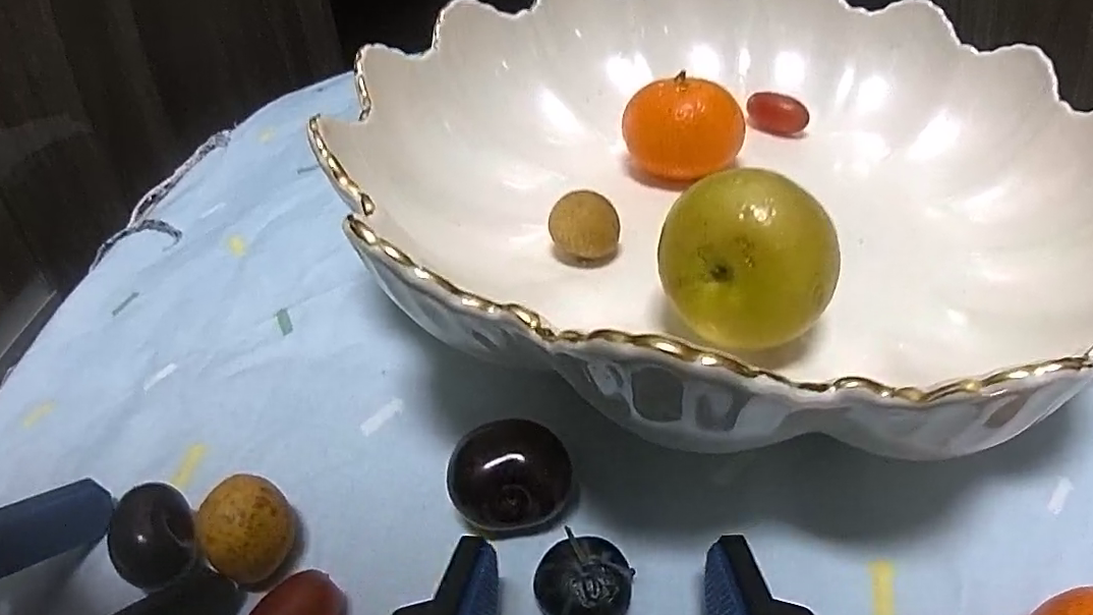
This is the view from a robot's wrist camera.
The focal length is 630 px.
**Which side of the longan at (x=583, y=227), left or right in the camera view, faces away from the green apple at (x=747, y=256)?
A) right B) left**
B

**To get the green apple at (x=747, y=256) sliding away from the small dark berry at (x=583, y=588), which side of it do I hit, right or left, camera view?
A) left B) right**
A

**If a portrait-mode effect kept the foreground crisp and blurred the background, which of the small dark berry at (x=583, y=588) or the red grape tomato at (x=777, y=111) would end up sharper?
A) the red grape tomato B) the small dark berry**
B

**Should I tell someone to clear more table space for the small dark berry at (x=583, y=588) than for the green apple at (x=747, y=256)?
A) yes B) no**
B

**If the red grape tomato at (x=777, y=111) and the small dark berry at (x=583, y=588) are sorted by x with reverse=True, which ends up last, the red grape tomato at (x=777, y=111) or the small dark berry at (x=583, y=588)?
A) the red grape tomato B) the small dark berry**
B

